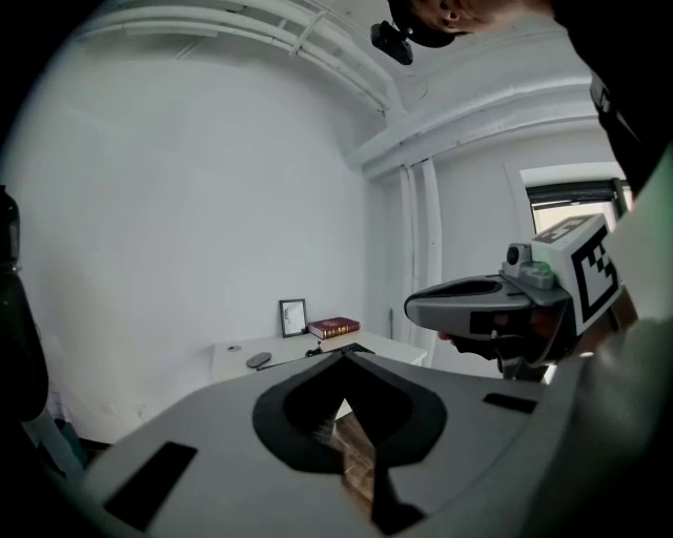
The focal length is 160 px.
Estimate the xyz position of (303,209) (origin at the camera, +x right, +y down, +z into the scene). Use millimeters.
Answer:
(-228, -393, 948)

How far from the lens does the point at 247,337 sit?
2.411 feet

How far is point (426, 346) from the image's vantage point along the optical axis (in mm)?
953

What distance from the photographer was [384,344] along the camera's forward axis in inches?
29.19

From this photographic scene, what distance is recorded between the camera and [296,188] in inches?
36.02

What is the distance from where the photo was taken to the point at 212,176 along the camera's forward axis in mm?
621

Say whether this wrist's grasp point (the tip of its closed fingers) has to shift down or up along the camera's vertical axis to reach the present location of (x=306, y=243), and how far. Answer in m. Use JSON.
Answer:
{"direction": "up", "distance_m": 0.231}

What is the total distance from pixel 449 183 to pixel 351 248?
0.955 m

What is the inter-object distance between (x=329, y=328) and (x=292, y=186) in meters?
0.885

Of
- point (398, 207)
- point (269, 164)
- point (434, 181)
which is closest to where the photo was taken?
point (269, 164)

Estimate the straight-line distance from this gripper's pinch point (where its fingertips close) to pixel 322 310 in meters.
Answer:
0.939

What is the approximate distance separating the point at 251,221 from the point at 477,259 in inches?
57.06

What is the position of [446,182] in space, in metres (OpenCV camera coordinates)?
(0.854, -0.719, 1.030)

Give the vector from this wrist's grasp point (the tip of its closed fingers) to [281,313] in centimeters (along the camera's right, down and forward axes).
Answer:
(-32.9, 17.8, 72.0)

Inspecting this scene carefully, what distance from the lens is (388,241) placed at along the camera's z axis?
1471 millimetres

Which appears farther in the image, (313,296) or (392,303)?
(392,303)

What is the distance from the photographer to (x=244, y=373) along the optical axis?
0.429 metres

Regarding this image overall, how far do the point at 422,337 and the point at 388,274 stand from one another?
65.6 cm

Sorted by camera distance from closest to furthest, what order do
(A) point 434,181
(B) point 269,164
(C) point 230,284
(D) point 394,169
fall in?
(C) point 230,284 < (B) point 269,164 < (A) point 434,181 < (D) point 394,169

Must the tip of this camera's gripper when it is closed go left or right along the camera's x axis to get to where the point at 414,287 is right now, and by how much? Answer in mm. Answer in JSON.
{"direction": "right", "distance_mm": 526}

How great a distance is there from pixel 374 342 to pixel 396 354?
167mm

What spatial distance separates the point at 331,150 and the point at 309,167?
30.7 cm

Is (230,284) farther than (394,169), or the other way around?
(394,169)

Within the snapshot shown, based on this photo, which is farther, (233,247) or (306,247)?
(306,247)

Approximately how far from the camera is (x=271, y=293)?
82.8 centimetres

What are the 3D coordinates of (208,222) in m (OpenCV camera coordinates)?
(-0.642, -0.244, 0.630)

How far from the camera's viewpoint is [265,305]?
803 mm
